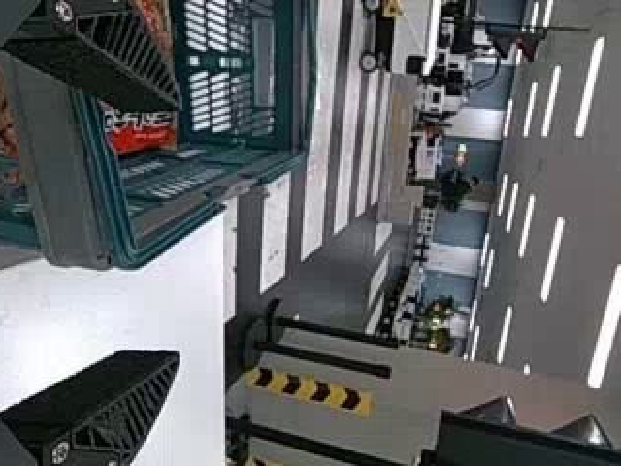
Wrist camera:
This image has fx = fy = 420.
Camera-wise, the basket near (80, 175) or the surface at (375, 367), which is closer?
The basket near (80, 175).
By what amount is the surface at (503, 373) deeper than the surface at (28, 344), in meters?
2.48m.
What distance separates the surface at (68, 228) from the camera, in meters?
0.22m.
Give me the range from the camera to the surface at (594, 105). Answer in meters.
5.03m.
